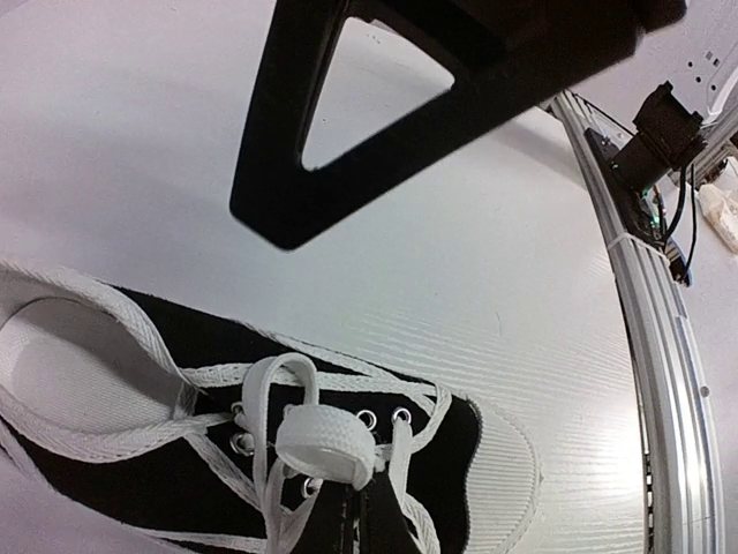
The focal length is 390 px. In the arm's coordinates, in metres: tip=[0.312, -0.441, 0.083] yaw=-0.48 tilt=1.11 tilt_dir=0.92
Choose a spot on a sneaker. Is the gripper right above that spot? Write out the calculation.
Sneaker: at (205, 429)
Where the gripper would land: (300, 491)
Error right in the picture ≈ -0.040 m
Error up in the picture ≈ 0.010 m
Picture right, in the arm's axes = (cos(yaw), sin(yaw)) = (cos(-0.48), sin(-0.48)) = (0.887, -0.462)
Picture up, in the arm's axes = (-sin(yaw), cos(yaw)) = (0.462, 0.887)
Move = error right × picture right + error up × picture up = -0.040 × (0.887, -0.462) + 0.010 × (0.462, 0.887) = (-0.031, 0.027) m
Goal = tip + move = (0.312, -0.441) + (-0.031, 0.027) = (0.281, -0.414) m
Length of the move = √((-0.031)² + 0.027²) = 0.041 m
Lined up (within 0.02 m)? 0.041 ≥ 0.02, so no
